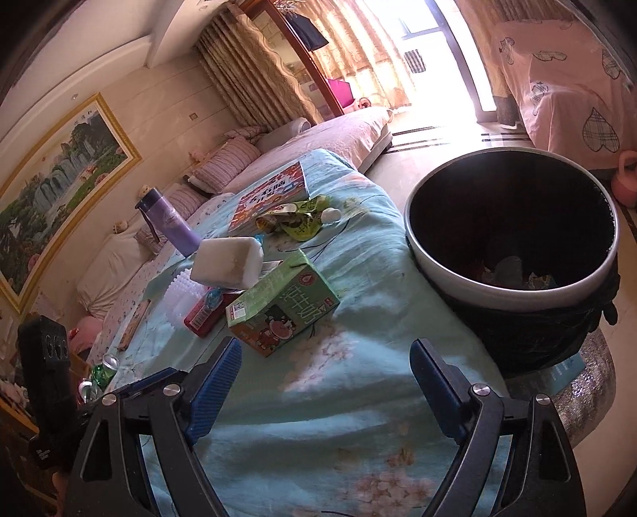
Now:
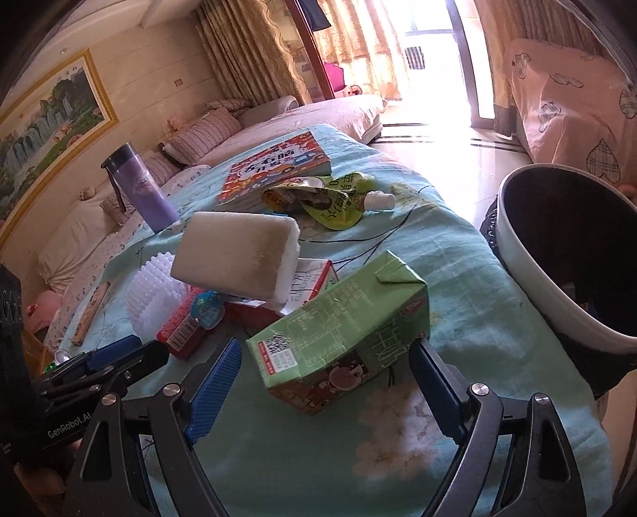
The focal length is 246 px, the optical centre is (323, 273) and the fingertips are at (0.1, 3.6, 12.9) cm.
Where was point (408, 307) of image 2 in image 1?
[304, 280]
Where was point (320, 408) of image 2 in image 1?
[270, 351]
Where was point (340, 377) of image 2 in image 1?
[277, 328]
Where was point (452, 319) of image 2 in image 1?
[355, 290]
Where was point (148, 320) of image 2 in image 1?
[179, 313]
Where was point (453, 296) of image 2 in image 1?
[359, 275]
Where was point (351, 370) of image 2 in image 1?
[284, 323]
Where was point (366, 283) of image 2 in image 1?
[284, 268]
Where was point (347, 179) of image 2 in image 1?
[313, 202]
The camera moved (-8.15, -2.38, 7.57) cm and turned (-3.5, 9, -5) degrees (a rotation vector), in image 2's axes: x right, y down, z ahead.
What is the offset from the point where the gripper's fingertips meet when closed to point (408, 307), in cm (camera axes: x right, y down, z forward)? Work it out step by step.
In image 1: (304, 280)
Lens distortion: small
With the camera's turn undone = (304, 280) rotated by (3.5, -9, 5) degrees = (264, 261)
Disparity in x = 264 − 408 = -144 px
Pixels from centre = 264 − 323 = -59 px
Depth = (focal length × move right − pixels from centre × move ahead) ÷ disparity = (246 × (-8.15) − (-59) × 7.57) ÷ (-144) = (-2004.9 − (-446.63)) ÷ (-144) = -1558.27 ÷ (-144) = 10.8 cm
Right of the camera ≈ 3.9 cm
Down from the camera ≈ 1.6 cm
Offset = (right, down, depth) − fingertips = (3.9, 1.6, 10.8) − (0.1, 3.6, 12.9) = (3.8, -2.0, -2.1) cm
Between the fingers? no
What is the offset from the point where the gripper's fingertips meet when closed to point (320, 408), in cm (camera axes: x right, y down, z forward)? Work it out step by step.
In image 1: (270, 351)
Lens distortion: large, but it has little effect on this depth
With the camera's turn undone = (270, 351) rotated by (3.5, -9, 5) degrees = (223, 331)
Disparity in x = 223 − 320 = -97 px
Pixels from centre = 223 − 323 = -100 px
Depth = (focal length × move right − pixels from centre × move ahead) ÷ disparity = (246 × (-8.15) − (-100) × 7.57) ÷ (-97) = (-2004.9 − (-757)) ÷ (-97) = -1247.9 ÷ (-97) = 12.9 cm
Right of the camera ≈ -0.2 cm
Down from the camera ≈ 8.0 cm
Offset = (right, down, depth) − fingertips = (-0.2, 8.0, 12.9) − (0.1, 3.6, 12.9) = (-0.3, 4.4, 0.0) cm
Between the fingers? no
